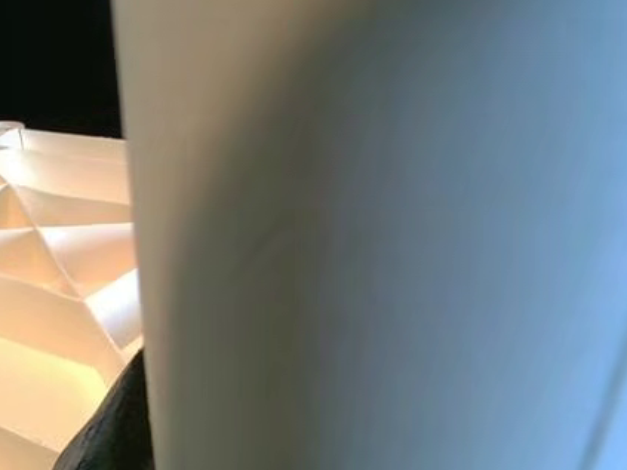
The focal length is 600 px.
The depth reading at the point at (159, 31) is 1.9 inches.
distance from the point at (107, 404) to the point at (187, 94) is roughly 1.7 inches
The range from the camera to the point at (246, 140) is 1.9 inches.
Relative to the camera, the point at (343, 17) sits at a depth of 1.7 inches.
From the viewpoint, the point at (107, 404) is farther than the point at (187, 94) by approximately 0.9 inches.
